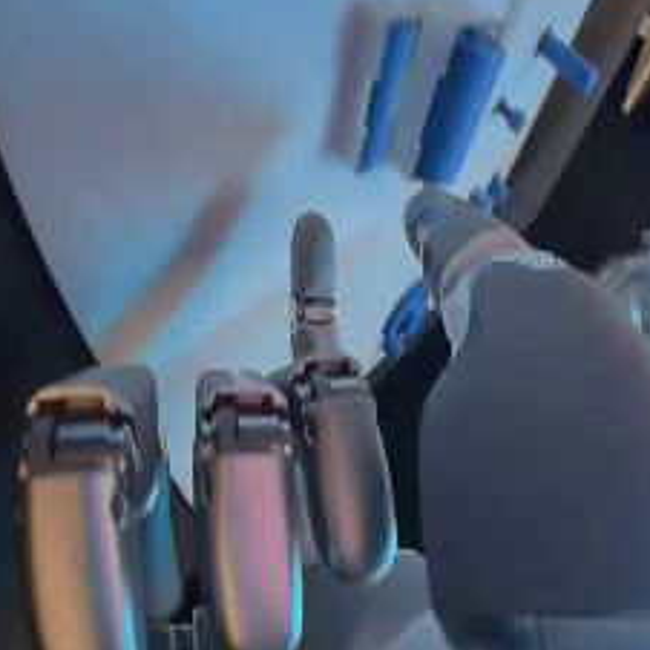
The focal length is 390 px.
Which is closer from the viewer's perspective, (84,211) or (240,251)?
(84,211)

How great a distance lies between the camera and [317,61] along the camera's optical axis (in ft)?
0.399

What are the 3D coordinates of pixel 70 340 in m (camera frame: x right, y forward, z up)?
(-0.086, 0.118, -0.004)

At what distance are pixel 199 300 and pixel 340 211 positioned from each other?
0.249ft

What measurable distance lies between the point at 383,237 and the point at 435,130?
0.289ft

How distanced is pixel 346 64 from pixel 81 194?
95 mm

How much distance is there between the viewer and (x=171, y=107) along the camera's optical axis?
98mm

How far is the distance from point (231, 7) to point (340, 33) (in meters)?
0.044

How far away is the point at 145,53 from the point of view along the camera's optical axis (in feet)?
0.275

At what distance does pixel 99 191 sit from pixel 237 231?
5.7 centimetres

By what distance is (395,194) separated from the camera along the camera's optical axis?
217 mm

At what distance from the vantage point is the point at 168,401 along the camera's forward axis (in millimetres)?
175

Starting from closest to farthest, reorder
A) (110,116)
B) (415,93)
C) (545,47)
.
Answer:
1. (110,116)
2. (415,93)
3. (545,47)

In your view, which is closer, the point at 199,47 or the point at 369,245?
the point at 199,47

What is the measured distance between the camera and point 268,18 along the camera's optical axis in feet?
0.328

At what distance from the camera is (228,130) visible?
11.6 centimetres

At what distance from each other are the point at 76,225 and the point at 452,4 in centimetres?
16.0

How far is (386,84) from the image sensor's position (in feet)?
0.434

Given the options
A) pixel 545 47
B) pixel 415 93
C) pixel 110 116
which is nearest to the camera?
pixel 110 116

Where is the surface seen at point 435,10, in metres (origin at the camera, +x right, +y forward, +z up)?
(0.043, 0.139, 0.107)

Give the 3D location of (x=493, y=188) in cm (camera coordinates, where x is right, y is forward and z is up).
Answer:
(14.5, 31.0, 9.7)

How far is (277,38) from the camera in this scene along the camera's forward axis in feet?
0.348
